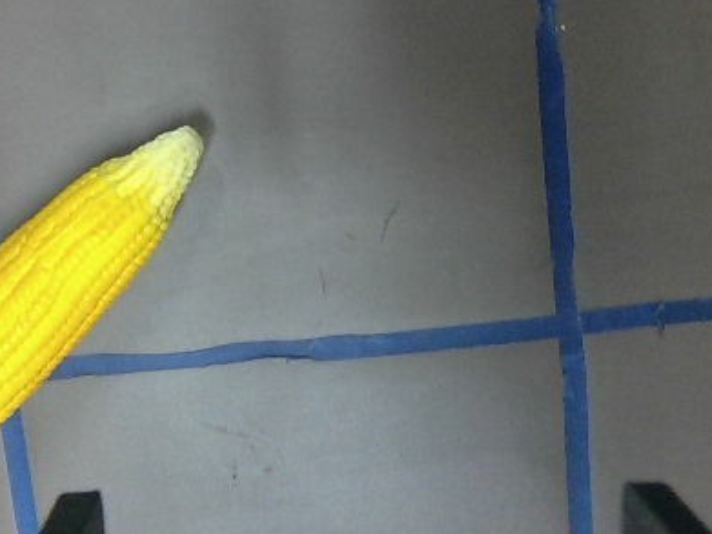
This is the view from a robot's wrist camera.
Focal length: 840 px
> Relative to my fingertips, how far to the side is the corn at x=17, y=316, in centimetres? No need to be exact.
12 cm to the left or so.
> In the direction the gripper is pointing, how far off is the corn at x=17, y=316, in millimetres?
Approximately 158 mm.
